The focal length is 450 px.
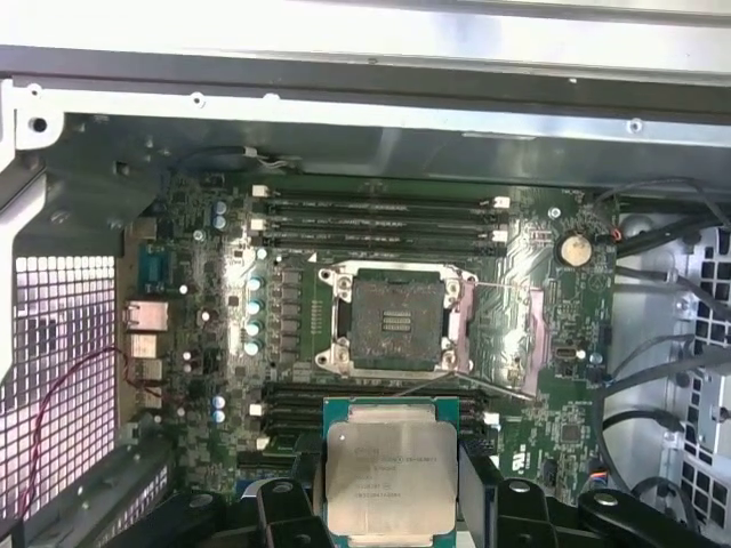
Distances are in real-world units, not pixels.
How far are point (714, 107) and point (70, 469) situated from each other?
1.002ft

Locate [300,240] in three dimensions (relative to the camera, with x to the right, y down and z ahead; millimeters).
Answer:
(-41, -25, 291)

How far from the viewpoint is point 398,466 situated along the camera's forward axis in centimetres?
14.4

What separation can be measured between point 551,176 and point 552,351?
11.5 centimetres

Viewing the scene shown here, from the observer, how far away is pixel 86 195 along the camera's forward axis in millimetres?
186

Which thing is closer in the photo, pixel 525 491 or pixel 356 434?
pixel 525 491

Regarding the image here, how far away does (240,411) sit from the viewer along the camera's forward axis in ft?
0.980

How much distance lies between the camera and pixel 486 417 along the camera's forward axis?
285 mm

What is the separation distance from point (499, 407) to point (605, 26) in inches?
10.74

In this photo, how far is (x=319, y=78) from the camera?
0.140 meters

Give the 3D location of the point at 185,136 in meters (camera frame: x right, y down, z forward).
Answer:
(-0.083, -0.066, 0.208)

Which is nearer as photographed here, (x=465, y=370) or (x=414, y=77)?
(x=414, y=77)

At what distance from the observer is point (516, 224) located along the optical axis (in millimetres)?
295

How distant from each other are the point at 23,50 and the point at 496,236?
0.778ft

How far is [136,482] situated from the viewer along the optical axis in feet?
0.826

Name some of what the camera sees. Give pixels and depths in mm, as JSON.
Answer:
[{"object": "cpu", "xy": [388, 473], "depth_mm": 144}, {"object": "empty socket", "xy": [396, 321], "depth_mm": 295}, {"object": "motherboard", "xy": [537, 417], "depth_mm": 304}]

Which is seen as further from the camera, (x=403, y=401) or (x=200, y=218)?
(x=200, y=218)

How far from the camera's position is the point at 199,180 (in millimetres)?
289
